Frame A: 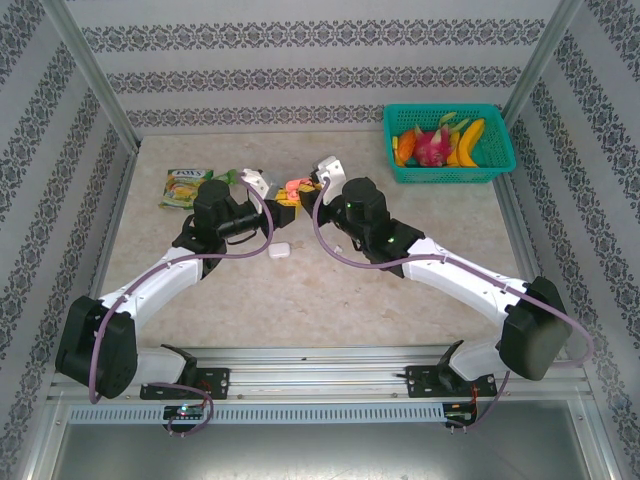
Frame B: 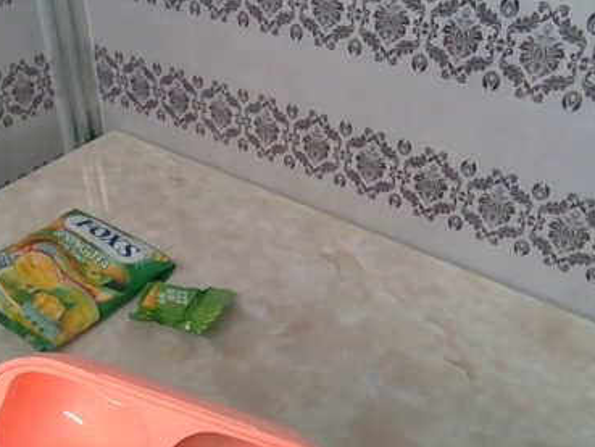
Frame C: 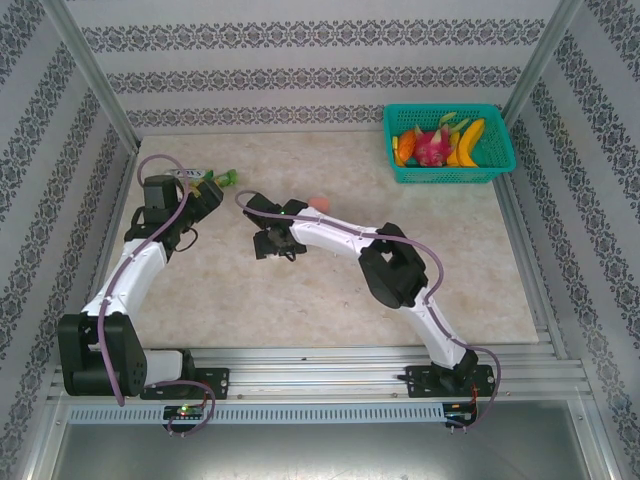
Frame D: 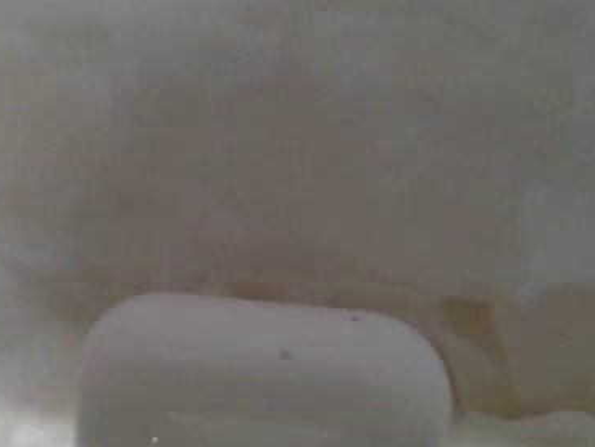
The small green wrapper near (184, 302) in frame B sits 20.2 in from the camera.
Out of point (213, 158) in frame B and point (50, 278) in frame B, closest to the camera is point (50, 278) in frame B.
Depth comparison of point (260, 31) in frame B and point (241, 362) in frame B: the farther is point (260, 31) in frame B.
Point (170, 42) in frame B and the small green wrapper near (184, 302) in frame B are 12.1 in apart.
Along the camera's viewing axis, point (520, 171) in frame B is 20.9 in out.
